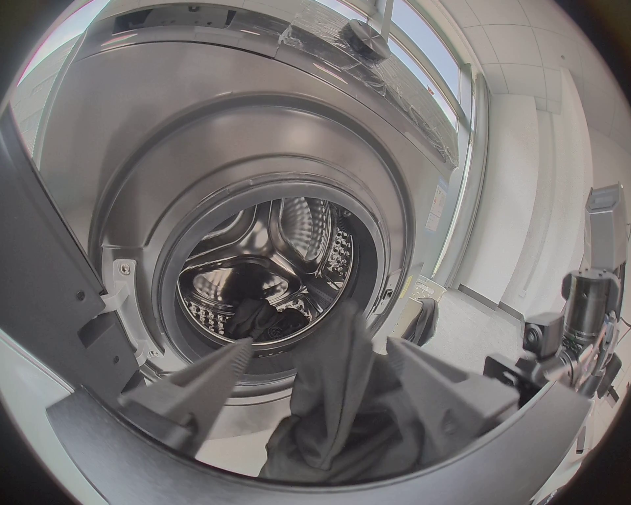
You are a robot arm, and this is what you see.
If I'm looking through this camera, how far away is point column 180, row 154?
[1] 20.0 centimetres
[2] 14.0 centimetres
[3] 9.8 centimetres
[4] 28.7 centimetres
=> [3]
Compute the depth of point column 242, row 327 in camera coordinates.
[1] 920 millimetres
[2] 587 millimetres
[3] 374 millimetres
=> [3]
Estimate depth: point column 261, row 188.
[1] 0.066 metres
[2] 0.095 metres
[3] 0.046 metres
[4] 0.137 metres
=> [4]
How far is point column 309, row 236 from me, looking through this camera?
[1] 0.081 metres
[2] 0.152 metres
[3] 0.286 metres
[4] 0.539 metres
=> [4]
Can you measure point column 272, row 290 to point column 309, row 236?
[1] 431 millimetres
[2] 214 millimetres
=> [2]
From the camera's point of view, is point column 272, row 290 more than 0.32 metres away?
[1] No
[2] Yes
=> [2]
